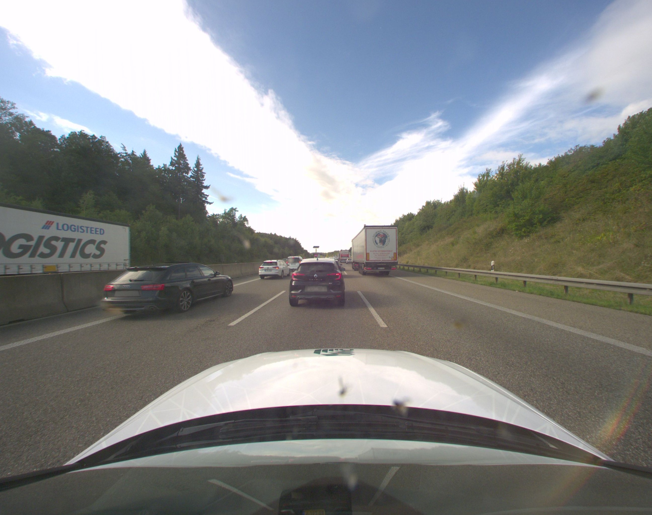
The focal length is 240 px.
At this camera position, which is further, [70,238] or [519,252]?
[519,252]

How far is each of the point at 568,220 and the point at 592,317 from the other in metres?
16.7

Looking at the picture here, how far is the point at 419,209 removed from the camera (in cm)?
6628

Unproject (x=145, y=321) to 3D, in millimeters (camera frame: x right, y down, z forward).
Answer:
(-4718, 1646, 6231)

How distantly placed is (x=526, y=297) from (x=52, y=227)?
22192mm

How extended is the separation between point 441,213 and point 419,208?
45.5ft

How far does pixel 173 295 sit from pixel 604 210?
2456cm

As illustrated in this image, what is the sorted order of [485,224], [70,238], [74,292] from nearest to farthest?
1. [74,292]
2. [70,238]
3. [485,224]

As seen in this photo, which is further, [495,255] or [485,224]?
[485,224]

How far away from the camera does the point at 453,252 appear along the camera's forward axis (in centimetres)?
2907

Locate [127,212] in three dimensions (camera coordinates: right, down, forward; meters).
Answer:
(-46.53, -9.89, 56.01)

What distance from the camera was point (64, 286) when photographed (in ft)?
24.3

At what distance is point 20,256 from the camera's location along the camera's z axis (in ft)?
37.5

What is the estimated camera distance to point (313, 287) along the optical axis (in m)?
7.36

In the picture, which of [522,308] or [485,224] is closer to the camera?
[522,308]

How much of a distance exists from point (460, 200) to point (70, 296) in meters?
54.9

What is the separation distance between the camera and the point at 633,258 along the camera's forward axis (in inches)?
431

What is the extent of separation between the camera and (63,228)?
13296mm

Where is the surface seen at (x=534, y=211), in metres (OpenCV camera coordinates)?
(16.73, -3.59, 20.04)

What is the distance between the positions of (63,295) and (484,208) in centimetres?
4471

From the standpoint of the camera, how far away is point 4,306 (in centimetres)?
607

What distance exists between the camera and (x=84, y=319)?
645cm

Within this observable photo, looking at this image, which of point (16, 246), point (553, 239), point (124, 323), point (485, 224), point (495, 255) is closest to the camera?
point (124, 323)
